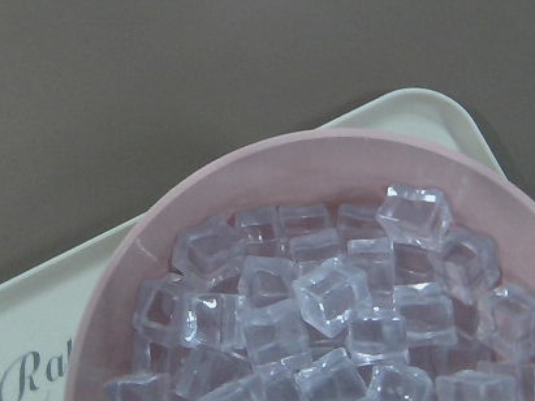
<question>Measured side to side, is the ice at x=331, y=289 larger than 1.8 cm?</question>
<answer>yes</answer>
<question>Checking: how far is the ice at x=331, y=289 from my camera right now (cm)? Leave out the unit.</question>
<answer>24.7</answer>
